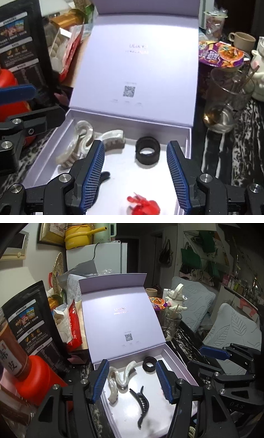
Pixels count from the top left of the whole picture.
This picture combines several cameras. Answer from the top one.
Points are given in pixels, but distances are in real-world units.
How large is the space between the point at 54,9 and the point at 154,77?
38.2 centimetres

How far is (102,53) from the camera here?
1.041 feet

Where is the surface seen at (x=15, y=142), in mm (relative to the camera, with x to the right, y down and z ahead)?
(-71, 22, 86)

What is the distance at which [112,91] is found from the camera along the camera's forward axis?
0.296m

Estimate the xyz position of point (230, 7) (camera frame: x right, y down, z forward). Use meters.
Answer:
(1.964, -1.977, 2.596)

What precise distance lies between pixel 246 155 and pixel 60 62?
0.429 meters

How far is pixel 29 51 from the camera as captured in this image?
0.961ft

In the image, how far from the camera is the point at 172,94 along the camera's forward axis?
273mm

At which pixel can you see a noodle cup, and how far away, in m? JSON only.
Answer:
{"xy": [222, 54], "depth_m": 0.334}

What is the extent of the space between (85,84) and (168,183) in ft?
0.734

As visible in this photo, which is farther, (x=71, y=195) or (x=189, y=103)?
(x=189, y=103)

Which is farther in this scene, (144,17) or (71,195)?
(144,17)

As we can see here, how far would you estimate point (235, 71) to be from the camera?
0.289 meters

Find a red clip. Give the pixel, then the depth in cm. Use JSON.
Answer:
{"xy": [143, 209], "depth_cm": 20.1}

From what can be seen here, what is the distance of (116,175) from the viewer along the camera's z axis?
267 mm

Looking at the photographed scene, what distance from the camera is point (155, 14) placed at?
31.6 cm

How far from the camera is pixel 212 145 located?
0.293 metres

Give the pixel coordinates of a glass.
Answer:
(226, 101)

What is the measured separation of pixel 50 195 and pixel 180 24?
33.4 centimetres

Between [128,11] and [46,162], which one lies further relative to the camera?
[128,11]
